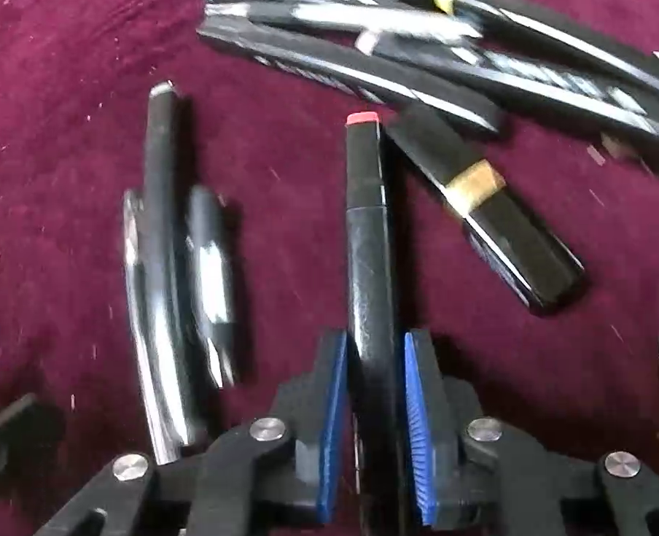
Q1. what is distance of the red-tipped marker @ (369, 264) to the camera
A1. about 12.6 centimetres

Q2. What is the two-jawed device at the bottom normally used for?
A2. Grasping and picking things up

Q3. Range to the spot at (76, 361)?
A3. about 16.4 centimetres

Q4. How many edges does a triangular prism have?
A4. A triangular prism has nine edges.

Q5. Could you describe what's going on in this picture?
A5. Several slim, mostly black and silvery pen-like items are scattered on a dark wine-coloured cloth. Two black jaws with blue pads reach in from the bottom, on either side of a black stick with a reddish end. A short black tube with a gold band lies to the right.

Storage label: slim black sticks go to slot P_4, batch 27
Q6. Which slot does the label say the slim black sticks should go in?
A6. P_4

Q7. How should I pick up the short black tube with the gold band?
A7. Grip it gently around its sides.

